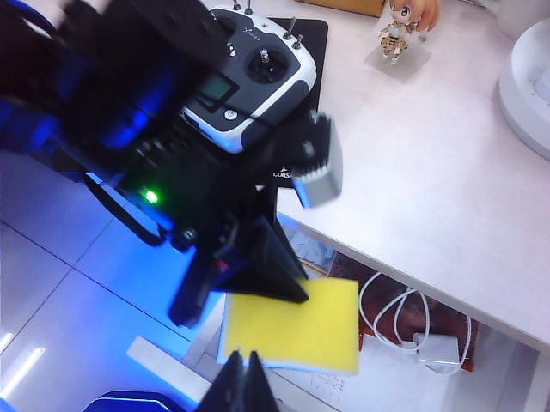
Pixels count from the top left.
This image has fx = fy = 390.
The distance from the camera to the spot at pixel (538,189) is 41.0 centimeters.
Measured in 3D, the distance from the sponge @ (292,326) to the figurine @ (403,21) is 36.1 centimeters.
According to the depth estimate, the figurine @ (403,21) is 44.6 centimeters from the camera.
